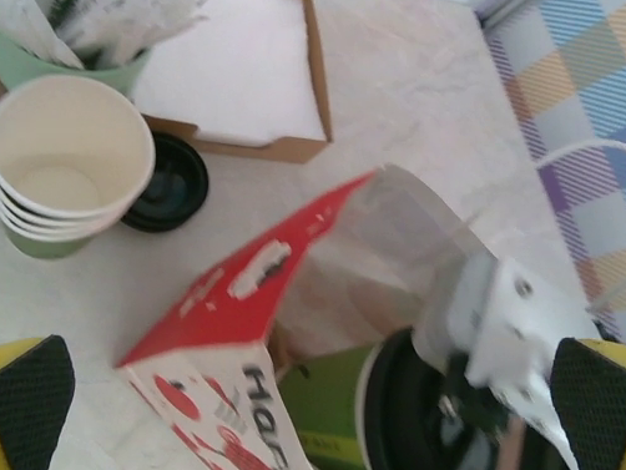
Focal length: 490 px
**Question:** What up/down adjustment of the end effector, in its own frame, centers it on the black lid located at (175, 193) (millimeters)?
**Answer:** The gripper should go 134 millimetres down.

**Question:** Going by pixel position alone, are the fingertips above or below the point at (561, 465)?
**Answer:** In the picture, the fingertips are above the point at (561, 465).

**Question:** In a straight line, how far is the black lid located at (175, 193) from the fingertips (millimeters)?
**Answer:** I'd put it at 373 millimetres.

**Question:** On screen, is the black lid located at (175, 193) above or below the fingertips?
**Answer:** The black lid located at (175, 193) appears above the fingertips in the 2D image.

